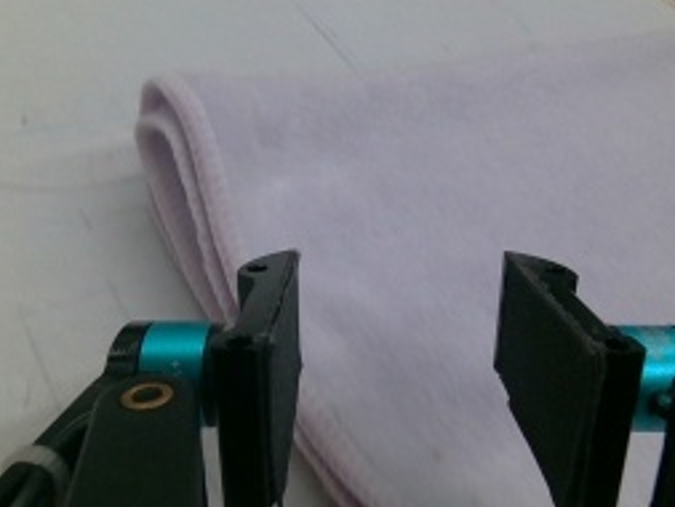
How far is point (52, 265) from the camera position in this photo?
0.135m

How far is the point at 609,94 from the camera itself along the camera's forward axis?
285 mm

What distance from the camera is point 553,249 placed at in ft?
0.642

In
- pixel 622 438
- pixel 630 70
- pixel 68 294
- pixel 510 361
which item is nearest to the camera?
pixel 622 438

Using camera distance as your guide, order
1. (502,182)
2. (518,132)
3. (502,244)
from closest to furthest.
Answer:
(502,244), (502,182), (518,132)

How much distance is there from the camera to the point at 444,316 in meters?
0.160

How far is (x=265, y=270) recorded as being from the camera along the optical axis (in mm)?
92

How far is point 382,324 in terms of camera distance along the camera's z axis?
14.6 centimetres

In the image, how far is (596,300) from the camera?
0.613 feet

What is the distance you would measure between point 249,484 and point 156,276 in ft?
0.268

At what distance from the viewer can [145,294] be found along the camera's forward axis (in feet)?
0.452

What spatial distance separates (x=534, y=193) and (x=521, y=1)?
0.583ft

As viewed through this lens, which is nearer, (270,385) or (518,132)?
(270,385)

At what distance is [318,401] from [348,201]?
78 millimetres

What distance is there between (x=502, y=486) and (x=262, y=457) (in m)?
0.070

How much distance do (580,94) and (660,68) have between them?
0.090 m

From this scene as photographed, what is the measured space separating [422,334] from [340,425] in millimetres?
48

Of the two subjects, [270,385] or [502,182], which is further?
[502,182]

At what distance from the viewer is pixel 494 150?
0.221 meters

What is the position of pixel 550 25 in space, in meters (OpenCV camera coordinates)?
(0.120, -0.128, 0.328)

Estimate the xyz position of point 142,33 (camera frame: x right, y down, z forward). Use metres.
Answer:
(-0.067, -0.076, 0.203)

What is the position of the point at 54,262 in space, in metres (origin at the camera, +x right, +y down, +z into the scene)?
(-0.066, 0.002, 0.136)

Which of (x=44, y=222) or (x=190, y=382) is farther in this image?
(x=44, y=222)
